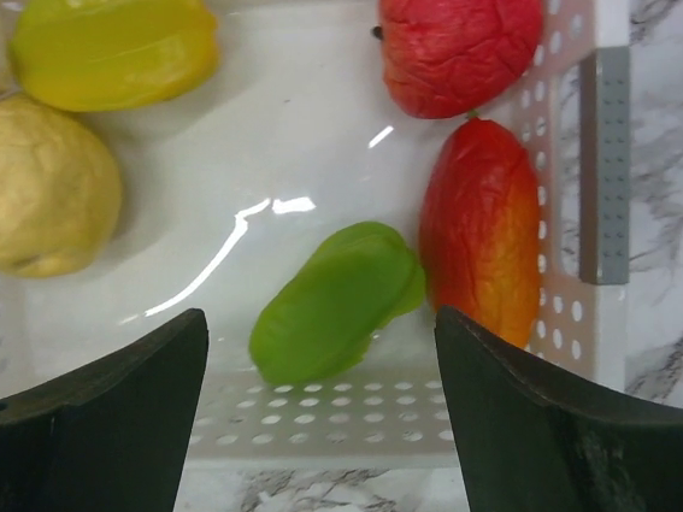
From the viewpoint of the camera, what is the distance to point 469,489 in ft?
0.374

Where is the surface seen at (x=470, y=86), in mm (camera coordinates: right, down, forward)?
(51, -67, 187)

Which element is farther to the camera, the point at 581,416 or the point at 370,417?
the point at 370,417

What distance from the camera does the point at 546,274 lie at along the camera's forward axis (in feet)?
0.665

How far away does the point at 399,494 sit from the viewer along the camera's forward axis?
264 mm

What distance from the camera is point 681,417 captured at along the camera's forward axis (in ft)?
0.206

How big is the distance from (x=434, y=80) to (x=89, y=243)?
0.164 m

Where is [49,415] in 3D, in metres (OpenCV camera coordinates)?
(-0.044, 0.024, 0.071)

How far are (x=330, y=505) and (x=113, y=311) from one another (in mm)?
164

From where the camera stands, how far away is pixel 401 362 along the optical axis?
0.830 feet

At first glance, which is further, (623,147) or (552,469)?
(623,147)

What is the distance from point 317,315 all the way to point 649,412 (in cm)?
14.7

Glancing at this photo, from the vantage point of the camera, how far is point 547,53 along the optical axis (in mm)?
191

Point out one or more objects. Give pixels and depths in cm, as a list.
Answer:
- basket (313, 429): 19.5 cm

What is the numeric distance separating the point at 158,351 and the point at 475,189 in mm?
137

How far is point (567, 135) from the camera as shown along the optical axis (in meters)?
0.191

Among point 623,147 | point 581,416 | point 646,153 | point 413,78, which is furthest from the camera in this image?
point 646,153

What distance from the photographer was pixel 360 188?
0.244 meters
